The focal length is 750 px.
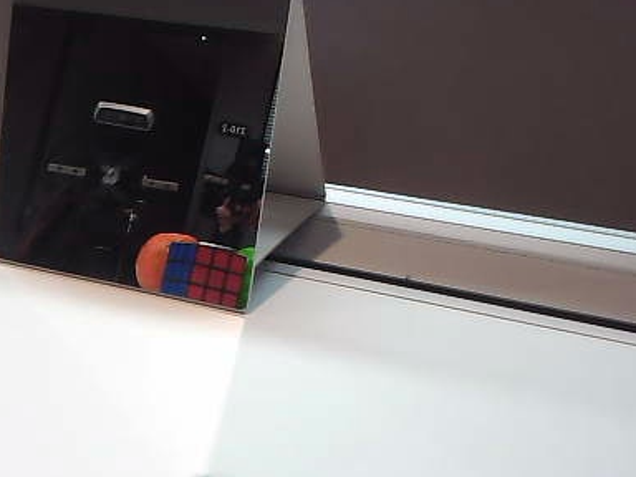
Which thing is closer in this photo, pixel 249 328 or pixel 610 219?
pixel 249 328

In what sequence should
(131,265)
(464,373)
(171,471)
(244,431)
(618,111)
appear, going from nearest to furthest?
1. (171,471)
2. (244,431)
3. (464,373)
4. (131,265)
5. (618,111)

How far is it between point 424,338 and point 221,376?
0.137 metres

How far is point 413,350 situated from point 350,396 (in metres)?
0.068

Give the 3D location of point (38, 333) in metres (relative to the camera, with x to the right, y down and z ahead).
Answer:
(-0.168, 0.058, 0.445)

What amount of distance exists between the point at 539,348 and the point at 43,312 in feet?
1.029

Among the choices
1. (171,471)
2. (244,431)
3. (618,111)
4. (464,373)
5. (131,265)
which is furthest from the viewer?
(618,111)

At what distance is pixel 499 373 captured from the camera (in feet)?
1.507

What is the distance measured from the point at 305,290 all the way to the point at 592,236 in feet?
0.910

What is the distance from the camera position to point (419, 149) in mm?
635

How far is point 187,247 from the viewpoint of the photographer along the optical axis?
495mm

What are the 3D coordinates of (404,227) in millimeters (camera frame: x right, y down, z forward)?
(73, -9, 645)

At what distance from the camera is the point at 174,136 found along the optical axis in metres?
0.489

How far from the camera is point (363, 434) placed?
1.291ft

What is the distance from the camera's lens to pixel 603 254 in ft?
2.083

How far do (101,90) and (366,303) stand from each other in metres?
0.230

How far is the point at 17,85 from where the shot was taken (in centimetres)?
50.3

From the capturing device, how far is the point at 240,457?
36.7 centimetres

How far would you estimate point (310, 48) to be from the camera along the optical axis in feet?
2.039

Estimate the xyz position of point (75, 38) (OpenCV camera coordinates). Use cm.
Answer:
(-16.2, -13.4, 49.1)

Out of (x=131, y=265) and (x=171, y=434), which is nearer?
(x=171, y=434)

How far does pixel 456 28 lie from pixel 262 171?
0.699 ft
